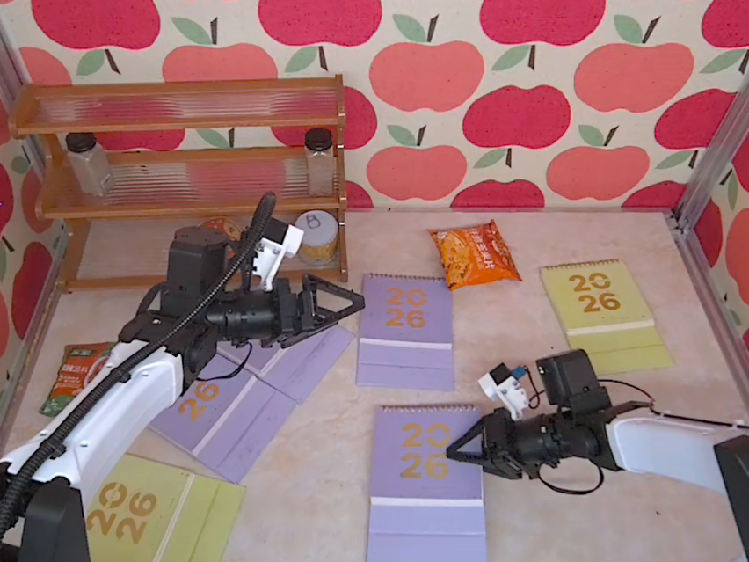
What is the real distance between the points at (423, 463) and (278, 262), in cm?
35.4
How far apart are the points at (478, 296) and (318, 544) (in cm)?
48.8
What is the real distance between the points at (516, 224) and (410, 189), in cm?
21.1
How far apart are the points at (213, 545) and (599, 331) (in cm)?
67.8
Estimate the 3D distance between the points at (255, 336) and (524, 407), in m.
0.381
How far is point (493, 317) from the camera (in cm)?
108.8
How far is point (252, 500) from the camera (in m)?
0.887
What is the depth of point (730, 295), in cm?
114.8
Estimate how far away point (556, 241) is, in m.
1.197
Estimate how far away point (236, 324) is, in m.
0.706
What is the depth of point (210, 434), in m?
0.936
